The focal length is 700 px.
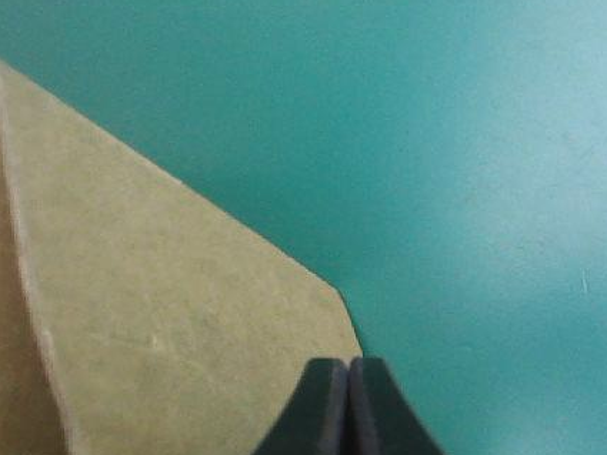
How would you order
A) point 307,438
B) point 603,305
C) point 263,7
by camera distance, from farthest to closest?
point 263,7 → point 603,305 → point 307,438

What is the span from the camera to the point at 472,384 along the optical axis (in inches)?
10.08

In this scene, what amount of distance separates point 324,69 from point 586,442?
170mm

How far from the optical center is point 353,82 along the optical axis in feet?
0.919

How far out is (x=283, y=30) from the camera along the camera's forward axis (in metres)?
0.293

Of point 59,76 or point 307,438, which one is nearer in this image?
point 307,438

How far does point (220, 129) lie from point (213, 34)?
0.041 metres

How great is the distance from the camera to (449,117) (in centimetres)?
26.4

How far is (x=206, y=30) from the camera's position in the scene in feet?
1.011

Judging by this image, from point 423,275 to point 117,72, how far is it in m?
0.168

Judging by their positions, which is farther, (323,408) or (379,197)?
(379,197)

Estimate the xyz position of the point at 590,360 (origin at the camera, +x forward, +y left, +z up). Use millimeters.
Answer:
(241, -99, -46)

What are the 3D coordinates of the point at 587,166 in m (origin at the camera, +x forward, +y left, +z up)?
(0.244, -0.100, 0.022)

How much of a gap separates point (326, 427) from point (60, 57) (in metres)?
0.291

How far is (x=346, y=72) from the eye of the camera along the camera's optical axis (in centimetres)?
28.2

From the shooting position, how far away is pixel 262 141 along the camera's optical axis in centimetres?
29.5

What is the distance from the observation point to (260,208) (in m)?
0.294

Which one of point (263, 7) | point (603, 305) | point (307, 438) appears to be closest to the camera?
point (307, 438)

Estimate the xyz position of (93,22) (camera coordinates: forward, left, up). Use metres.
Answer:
(0.332, 0.096, 0.095)

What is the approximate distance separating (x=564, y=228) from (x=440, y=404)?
0.258ft

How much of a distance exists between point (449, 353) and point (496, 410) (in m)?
0.026

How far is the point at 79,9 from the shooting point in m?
0.335
